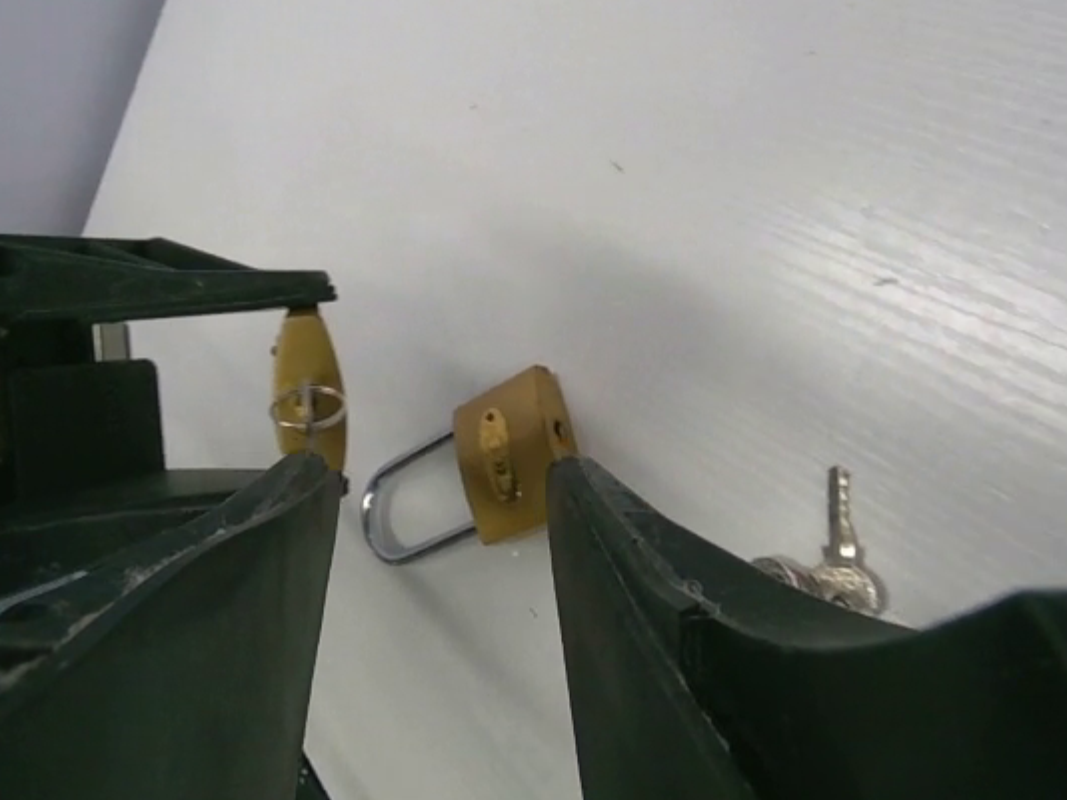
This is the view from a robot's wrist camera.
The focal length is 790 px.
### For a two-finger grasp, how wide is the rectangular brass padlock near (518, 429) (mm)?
46

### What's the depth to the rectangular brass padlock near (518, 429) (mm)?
289

